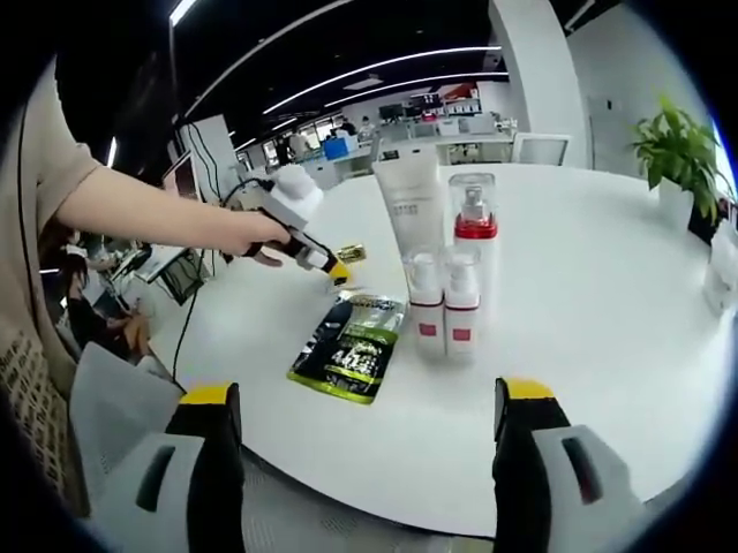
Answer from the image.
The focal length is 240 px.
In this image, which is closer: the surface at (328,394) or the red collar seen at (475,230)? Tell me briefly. The red collar seen at (475,230) is nearer the lens.
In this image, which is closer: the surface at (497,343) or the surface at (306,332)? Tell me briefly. The surface at (497,343) is nearer the lens.
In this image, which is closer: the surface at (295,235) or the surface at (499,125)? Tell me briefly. The surface at (295,235) is nearer the lens.
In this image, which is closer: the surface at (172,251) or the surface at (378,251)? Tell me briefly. The surface at (378,251) is nearer the lens.
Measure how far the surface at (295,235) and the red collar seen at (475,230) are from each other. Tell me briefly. My estimate is 22.8 centimeters.
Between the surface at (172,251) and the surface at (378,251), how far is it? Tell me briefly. roughly 59.7 centimeters
